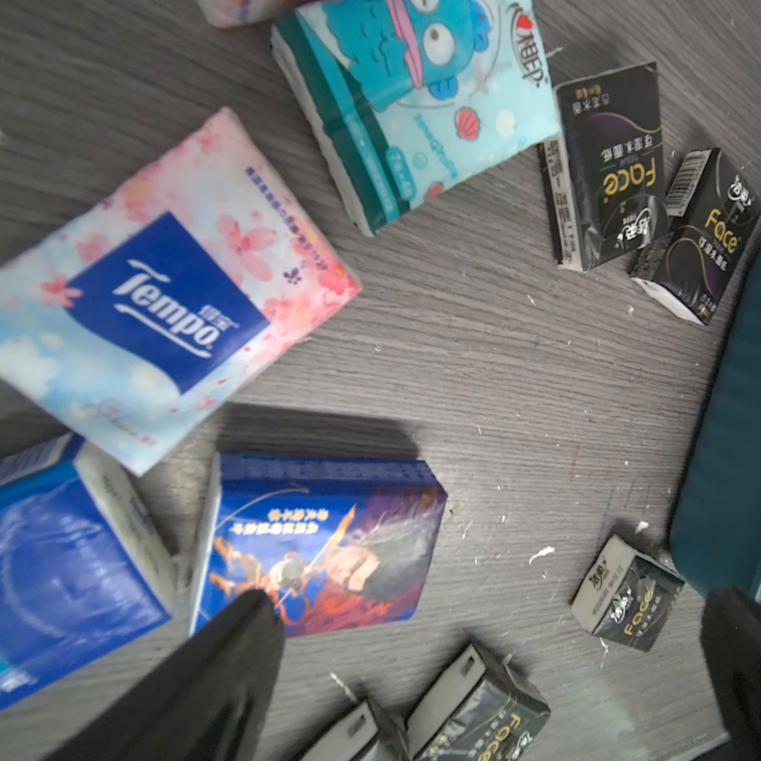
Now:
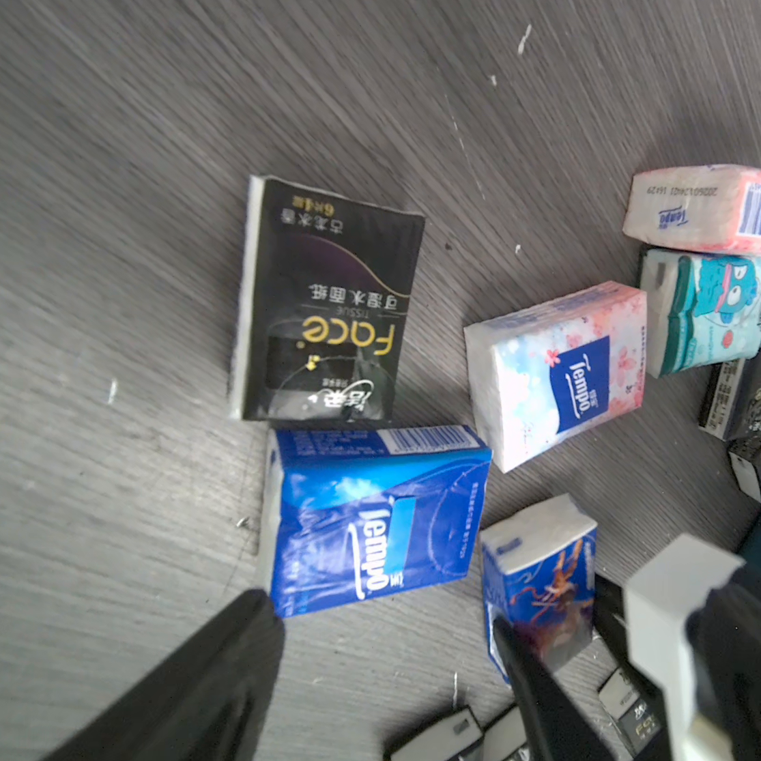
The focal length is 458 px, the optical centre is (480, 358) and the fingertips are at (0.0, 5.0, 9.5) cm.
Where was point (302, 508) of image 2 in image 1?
out of view
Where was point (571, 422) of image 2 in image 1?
[199, 367]
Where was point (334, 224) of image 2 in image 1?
out of view
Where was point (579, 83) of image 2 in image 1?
out of view
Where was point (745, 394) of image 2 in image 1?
[592, 193]
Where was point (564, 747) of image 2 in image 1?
out of view
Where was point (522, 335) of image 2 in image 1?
out of view
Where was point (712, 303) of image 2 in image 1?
[398, 75]
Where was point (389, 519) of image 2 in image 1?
out of view
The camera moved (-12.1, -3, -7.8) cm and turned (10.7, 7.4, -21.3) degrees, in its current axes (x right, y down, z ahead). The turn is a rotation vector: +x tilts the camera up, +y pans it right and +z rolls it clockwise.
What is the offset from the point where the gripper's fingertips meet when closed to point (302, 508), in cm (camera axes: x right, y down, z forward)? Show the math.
Same point in image 1: out of view, so can't triangulate
Depth ≈ 13.7 cm
Right of the camera ≈ -5.4 cm
Down from the camera ≈ 4.2 cm
From the fingertips = (right, down, depth) - fingertips = (-5.4, 4.2, 13.7) - (0.0, 5.0, 9.5) = (-5.4, -0.8, 4.2) cm
Between the fingers? no
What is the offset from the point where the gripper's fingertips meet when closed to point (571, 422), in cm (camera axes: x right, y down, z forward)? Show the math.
Same point in image 1: (199, 367)
Lens distortion: small
Without the rotation = (199, 367) rotated by (-10.7, -7.4, 21.3) degrees = (113, 331)
Disparity in x = 113 - 571 = -458 px
Pixels from centre = 113 - 480 = -367 px
Depth = (focal length × move right - pixels from centre × move ahead) / disparity = (458 × (-12.1) - (-367) × (-7.8)) / (-458) = (-5541.8 - 2862.6) / (-458) = -8404.4 / (-458) = 18.4 cm
Right of the camera ≈ 3.6 cm
Down from the camera ≈ 2.4 cm
From the fingertips = (right, down, depth) - fingertips = (3.6, 2.4, 18.4) - (0.0, 5.0, 9.5) = (3.6, -2.6, 8.9) cm
Between the fingers? no
